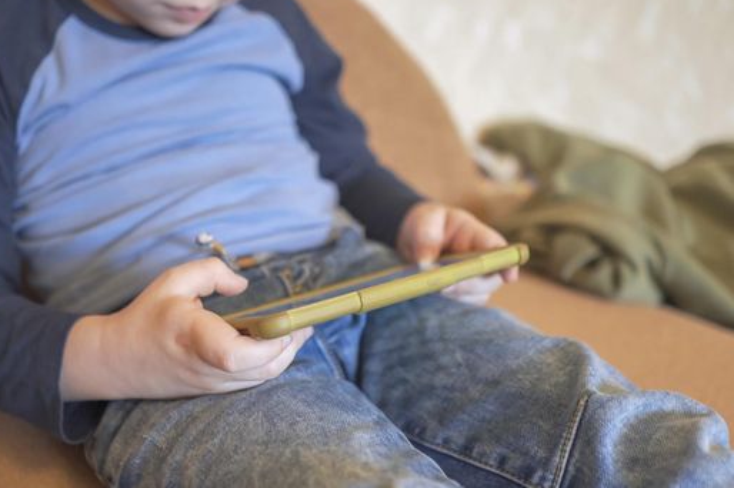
Prompt: Okay, and how long is the smartphone in inches?
Response: 6.1 inches

Prompt: What is the distance between the camera and the smartphone in inches?
Response: 23.9 inches

